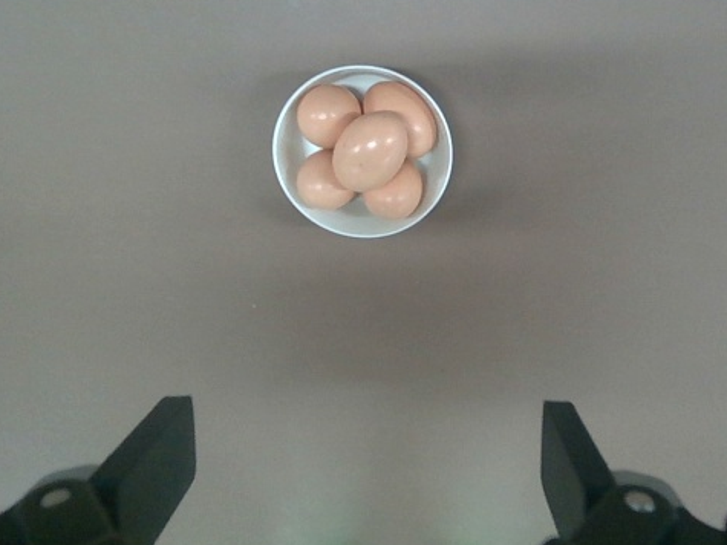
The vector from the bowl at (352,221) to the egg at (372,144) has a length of seven centimetres.
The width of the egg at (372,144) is five centimetres.
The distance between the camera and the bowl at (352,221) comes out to forty-two centimetres.
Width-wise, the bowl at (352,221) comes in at twelve centimetres.
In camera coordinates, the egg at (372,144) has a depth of thirty-seven centimetres.
